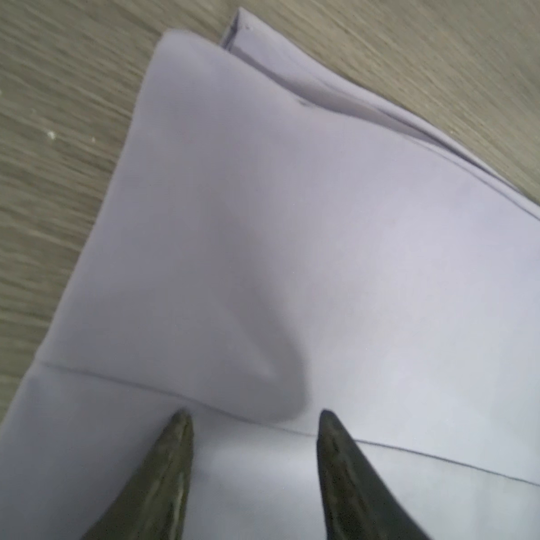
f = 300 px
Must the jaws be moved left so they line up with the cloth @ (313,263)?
Nope.
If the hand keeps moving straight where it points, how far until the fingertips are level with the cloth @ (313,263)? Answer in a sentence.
The cloth @ (313,263) lies ahead of the gripper tips, along the gripper axis, by 3.7 cm.
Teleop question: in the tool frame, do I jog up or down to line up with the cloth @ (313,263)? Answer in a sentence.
In gripper coordinates, pointing straight at the cloth @ (313,263) requires the gripper to move up.
